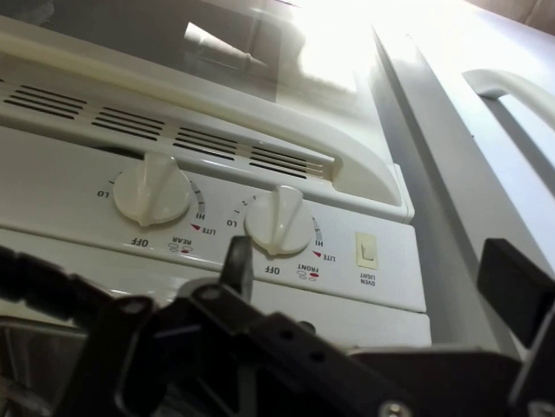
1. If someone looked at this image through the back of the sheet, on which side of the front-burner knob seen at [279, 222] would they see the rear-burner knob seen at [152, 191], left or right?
right
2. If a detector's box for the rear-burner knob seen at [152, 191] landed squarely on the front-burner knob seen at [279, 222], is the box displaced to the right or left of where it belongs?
right
